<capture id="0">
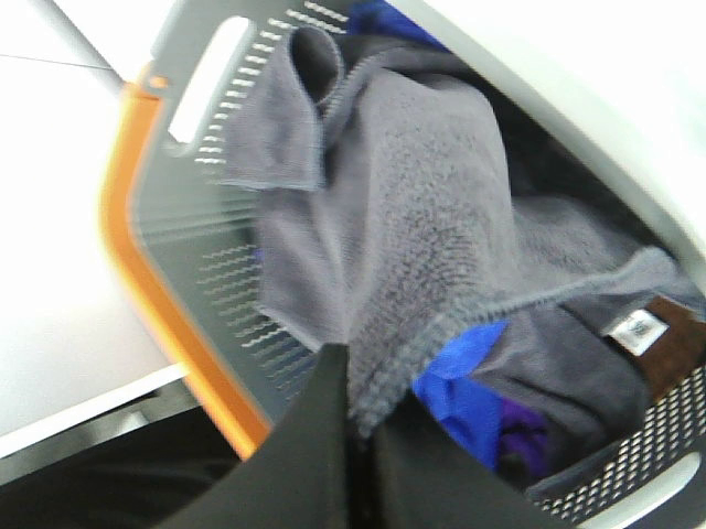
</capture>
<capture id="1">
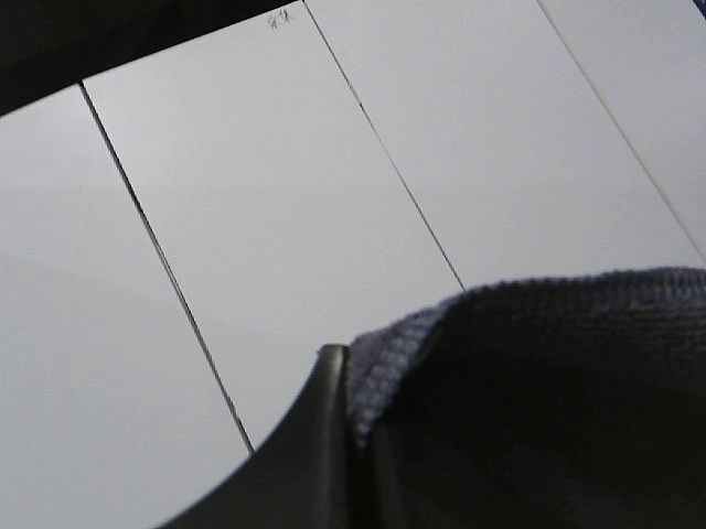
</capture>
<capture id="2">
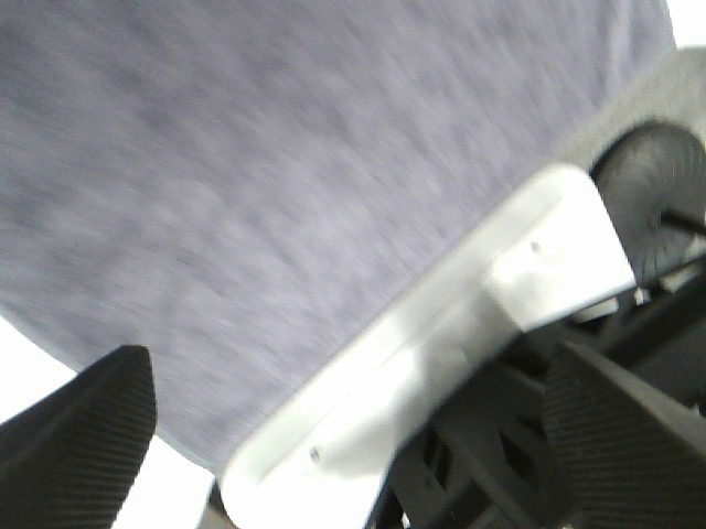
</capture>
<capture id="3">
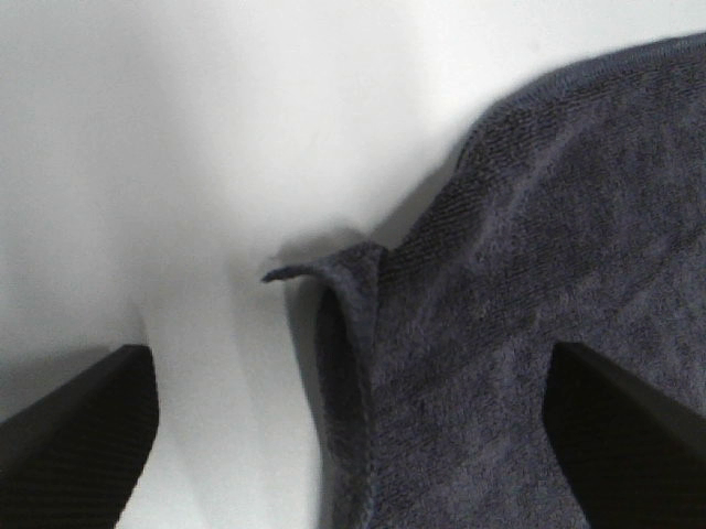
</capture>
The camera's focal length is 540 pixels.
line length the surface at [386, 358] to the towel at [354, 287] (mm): 33
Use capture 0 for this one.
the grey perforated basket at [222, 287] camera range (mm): 433
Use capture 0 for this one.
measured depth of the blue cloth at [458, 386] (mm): 428
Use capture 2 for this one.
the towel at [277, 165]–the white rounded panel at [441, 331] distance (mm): 342
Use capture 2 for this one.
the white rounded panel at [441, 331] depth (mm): 526
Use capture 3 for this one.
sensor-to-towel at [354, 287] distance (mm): 131
